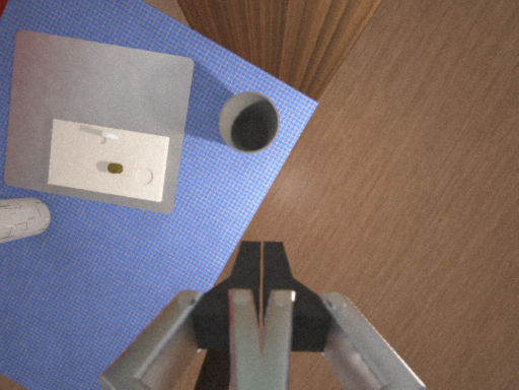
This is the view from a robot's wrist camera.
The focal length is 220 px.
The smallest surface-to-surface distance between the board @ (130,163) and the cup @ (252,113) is 12 centimetres.
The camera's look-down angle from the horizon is 85°.
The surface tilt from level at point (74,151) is 0°.
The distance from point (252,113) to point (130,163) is 25 centimetres.
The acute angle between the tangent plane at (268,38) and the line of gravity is 0°.
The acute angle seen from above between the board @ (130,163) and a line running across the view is 9°.
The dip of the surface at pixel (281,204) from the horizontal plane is 0°.
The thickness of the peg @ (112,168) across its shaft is 2 centimetres.
